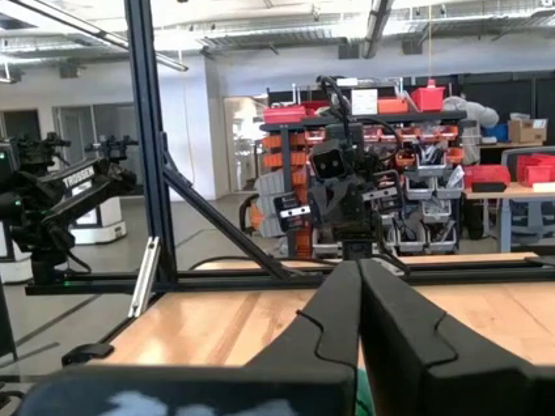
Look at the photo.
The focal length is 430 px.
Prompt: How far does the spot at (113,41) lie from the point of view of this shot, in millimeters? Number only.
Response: 4698

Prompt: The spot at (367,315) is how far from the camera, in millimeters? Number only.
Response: 84

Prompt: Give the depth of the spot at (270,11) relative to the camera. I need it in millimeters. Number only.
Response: 4516

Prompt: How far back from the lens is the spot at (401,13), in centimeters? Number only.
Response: 442.1

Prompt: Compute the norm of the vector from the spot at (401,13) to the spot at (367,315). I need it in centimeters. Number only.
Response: 499.7

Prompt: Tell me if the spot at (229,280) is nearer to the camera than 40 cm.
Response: No

